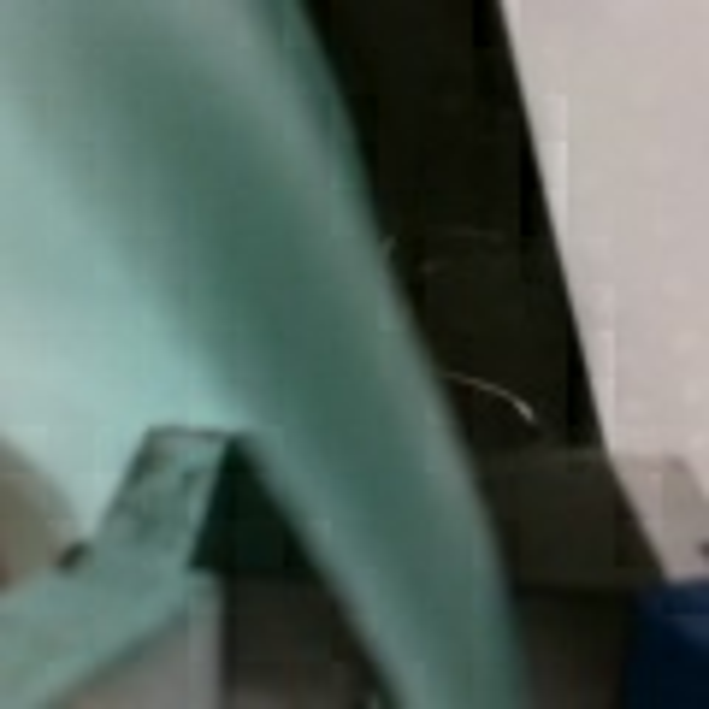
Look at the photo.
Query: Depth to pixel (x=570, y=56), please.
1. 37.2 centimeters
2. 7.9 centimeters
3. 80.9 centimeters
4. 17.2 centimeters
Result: 2
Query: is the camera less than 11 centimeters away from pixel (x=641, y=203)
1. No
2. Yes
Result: 2
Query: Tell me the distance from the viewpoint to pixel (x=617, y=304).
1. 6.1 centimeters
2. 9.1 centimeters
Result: 2
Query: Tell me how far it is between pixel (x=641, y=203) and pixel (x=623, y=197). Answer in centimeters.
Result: 0.2 centimeters
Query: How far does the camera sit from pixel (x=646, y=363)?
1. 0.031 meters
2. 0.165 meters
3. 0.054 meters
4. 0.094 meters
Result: 4
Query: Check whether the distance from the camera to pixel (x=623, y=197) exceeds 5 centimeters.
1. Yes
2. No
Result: 1
